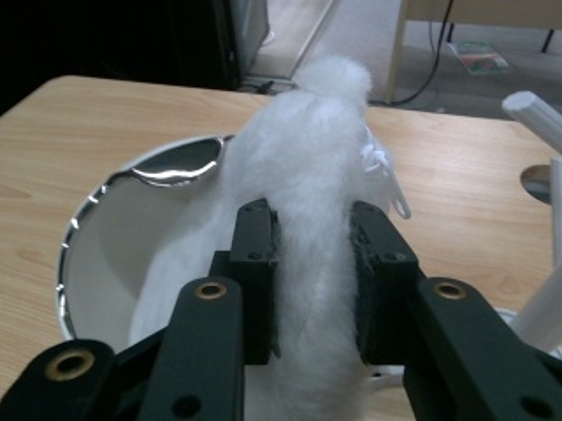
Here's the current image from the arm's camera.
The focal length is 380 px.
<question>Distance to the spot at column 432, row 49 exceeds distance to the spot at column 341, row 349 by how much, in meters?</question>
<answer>1.66</answer>
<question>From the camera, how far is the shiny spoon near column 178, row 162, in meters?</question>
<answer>0.17</answer>
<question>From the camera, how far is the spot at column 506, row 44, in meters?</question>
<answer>1.75</answer>
